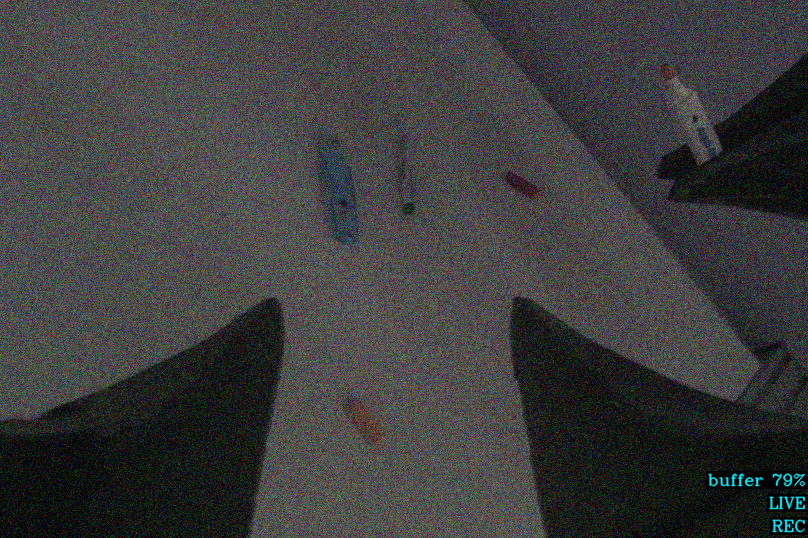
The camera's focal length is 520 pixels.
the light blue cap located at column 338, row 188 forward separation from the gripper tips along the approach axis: 0.254 metres
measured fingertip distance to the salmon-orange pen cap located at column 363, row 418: 0.240 metres
